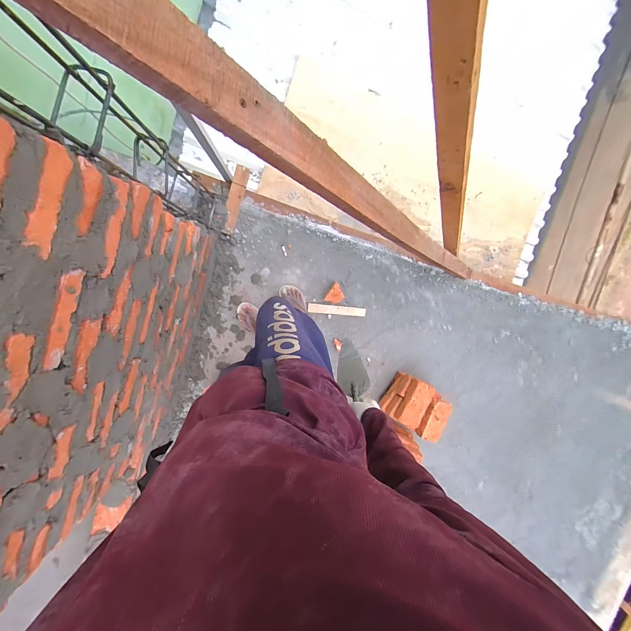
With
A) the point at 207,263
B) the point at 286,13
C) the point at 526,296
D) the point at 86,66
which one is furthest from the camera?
the point at 286,13

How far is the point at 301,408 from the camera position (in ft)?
1.256

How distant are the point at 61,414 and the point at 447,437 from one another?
1683 mm

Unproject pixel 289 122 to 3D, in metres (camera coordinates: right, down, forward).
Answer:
(-0.032, -0.236, 0.328)

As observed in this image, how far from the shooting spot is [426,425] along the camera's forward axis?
3.961ft

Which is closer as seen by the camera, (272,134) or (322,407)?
(272,134)

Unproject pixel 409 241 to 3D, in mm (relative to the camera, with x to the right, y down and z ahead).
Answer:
(244, -192, 697)

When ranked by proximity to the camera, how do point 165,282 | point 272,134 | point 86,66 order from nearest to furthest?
point 272,134
point 86,66
point 165,282

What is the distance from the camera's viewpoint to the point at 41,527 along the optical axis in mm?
555

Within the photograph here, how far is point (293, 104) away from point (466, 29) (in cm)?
197.3

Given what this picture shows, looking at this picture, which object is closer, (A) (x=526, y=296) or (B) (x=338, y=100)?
(A) (x=526, y=296)

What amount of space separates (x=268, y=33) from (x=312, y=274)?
1.836m

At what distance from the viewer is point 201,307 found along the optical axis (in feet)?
3.907

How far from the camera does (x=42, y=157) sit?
0.342m

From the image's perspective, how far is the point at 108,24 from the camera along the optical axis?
192 mm

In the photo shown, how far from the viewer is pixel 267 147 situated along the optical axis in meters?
0.314

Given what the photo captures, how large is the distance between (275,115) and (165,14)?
4.80 inches

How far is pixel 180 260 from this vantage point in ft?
2.784

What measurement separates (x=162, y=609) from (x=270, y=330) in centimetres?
49.9

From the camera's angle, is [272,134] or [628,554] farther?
[628,554]

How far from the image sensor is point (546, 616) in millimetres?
156

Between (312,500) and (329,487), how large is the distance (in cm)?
2.0

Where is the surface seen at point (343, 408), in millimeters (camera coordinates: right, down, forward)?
(47, 156, 450)
